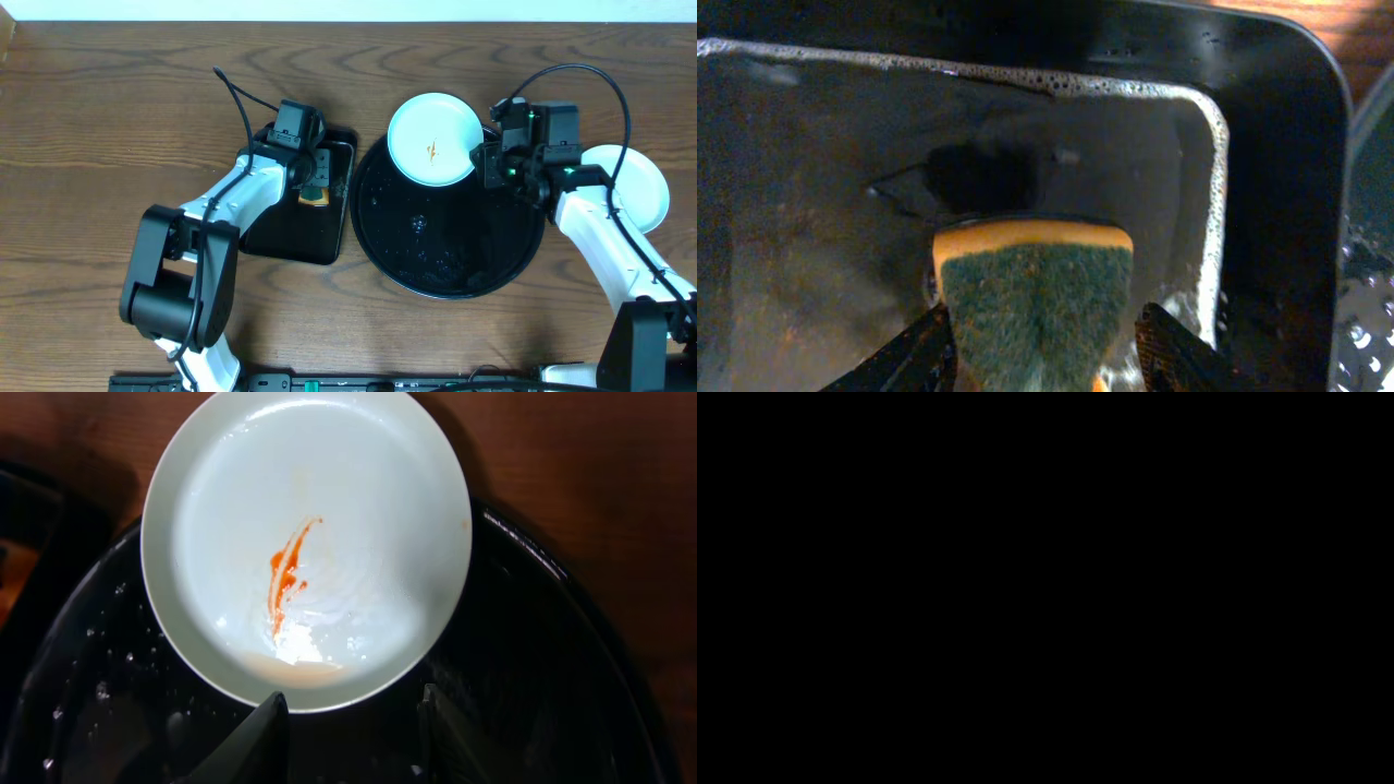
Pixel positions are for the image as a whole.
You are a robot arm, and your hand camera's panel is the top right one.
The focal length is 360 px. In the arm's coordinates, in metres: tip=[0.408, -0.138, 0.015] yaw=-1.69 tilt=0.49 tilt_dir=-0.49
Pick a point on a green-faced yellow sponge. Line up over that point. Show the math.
Green-faced yellow sponge: pixel (1036, 294)
Where the gripper would land: (1045, 322)
Offset right in the image ≈ -0.004 m
Offset up in the image ≈ 0.012 m
Image right, in the arm's axes = (cos(yaw), sin(yaw)) = (cos(-1.69), sin(-1.69)) = (-0.119, -0.993)
Image up, in the arm's axes = (-sin(yaw), cos(yaw)) = (0.993, -0.119)
Move = offset right * image right + offset up * image up = -0.004 * (-0.119, -0.993) + 0.012 * (0.993, -0.119) = (0.012, 0.003) m
Goal = tip + move = (0.408, -0.138) + (0.012, 0.003) = (0.420, -0.135) m
Distance to move = sqrt(0.012^2 + 0.003^2) = 0.012 m
Lined up before moving (within 0.02 m)? 0.012 < 0.02, so yes
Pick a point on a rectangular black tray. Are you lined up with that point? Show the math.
Rectangular black tray: pixel (1285, 130)
Where the gripper would land: (1045, 322)
Offset right in the image ≈ 0.069 m
Offset up in the image ≈ 0.054 m
Image right, in the arm's axes = (cos(yaw), sin(yaw)) = (cos(-1.69), sin(-1.69)) = (-0.119, -0.993)
Image up, in the arm's axes = (-sin(yaw), cos(yaw)) = (0.993, -0.119)
Move = offset right * image right + offset up * image up = 0.069 * (-0.119, -0.993) + 0.054 * (0.993, -0.119) = (0.045, -0.075) m
Goal = tip + move = (0.408, -0.138) + (0.045, -0.075) = (0.453, -0.213) m
Distance to move = sqrt(0.045^2 + (-0.075)^2) = 0.087 m
Lined up (within 0.02 m)? 0.087 >= 0.02, so no
